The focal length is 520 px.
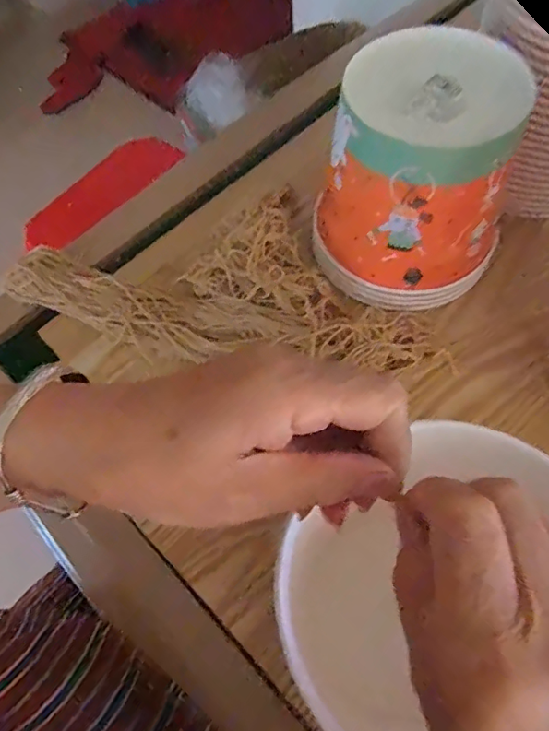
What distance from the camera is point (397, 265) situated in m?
0.415

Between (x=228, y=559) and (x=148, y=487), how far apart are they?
21.7 cm

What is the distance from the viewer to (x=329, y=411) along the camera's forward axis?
0.177 meters

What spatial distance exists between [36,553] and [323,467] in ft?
1.942

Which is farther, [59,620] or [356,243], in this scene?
[356,243]

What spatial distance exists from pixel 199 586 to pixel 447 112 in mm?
371

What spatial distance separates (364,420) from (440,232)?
0.247 meters

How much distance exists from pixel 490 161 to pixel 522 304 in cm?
16.3

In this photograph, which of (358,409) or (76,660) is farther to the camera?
(76,660)

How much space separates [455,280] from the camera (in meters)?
0.435

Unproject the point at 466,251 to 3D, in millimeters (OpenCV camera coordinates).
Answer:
(152, -90, 410)

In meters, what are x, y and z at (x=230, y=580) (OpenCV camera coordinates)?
(-0.031, 0.153, 0.366)

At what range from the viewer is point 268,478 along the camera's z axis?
18.2 centimetres

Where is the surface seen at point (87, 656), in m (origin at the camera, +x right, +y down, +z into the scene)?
(-0.126, 0.196, 0.345)

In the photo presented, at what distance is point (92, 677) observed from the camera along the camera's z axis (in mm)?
336

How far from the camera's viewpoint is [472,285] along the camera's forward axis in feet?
1.511

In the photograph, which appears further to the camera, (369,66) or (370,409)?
(369,66)

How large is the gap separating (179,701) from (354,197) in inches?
14.61

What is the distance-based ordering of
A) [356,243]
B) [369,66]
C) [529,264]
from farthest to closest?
[529,264], [356,243], [369,66]

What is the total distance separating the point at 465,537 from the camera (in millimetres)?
154

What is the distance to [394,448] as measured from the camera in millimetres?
188

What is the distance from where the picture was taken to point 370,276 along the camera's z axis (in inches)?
17.07

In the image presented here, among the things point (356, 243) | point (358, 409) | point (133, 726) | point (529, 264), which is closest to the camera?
point (358, 409)
